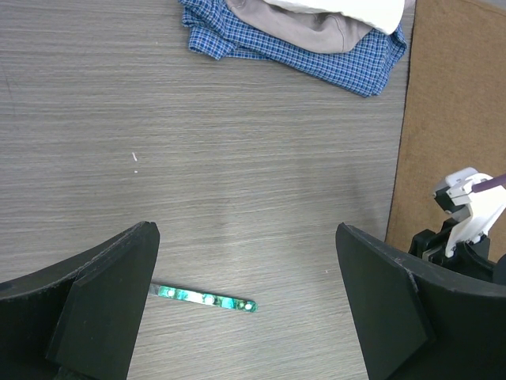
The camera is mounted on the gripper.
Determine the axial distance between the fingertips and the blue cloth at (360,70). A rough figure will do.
approximately 31 centimeters

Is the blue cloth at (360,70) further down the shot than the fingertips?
no

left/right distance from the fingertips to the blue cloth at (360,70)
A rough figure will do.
right: 15 centimeters

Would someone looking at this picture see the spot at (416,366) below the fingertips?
yes

